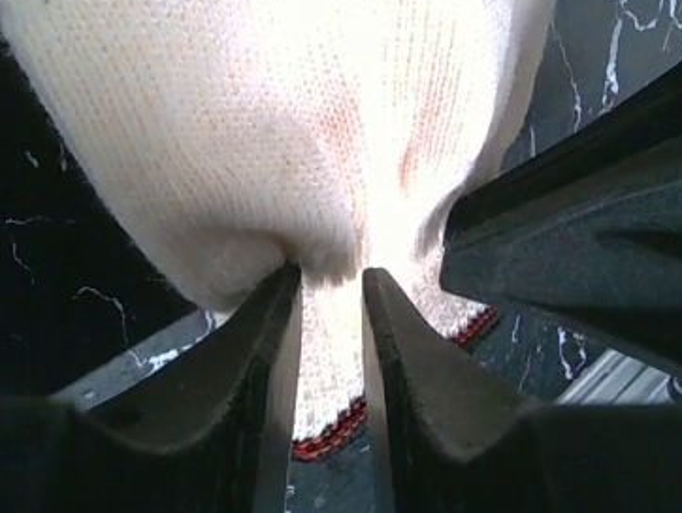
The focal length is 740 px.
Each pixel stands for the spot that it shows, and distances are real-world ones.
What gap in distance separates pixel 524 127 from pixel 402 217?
0.218 ft

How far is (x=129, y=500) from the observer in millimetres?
47

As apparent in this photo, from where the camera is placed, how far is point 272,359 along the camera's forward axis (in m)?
0.100

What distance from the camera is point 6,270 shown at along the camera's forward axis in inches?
4.56

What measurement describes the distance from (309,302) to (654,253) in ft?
0.225

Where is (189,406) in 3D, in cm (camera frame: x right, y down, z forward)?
(-1.6, 1.6, 7.9)

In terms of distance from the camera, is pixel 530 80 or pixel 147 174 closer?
pixel 147 174

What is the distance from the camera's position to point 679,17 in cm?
23.4

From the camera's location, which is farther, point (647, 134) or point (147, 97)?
point (647, 134)

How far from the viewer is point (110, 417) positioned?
0.248 ft

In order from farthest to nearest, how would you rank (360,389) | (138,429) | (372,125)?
(360,389), (372,125), (138,429)

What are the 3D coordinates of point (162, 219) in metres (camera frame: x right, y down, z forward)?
(-0.029, -0.006, 0.121)

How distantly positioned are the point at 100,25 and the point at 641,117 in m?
0.109

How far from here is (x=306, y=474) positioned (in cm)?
20.3

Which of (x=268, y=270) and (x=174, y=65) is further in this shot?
(x=268, y=270)

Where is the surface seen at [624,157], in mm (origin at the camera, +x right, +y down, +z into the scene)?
(58, -20, 151)

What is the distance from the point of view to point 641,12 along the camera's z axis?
216 millimetres

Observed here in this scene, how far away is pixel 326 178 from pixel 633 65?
0.469ft

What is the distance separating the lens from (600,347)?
0.319 metres

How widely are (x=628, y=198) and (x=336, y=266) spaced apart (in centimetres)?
5.8

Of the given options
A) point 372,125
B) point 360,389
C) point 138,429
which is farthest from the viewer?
point 360,389

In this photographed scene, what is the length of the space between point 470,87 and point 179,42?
0.193 feet

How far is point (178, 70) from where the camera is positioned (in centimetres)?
10.6
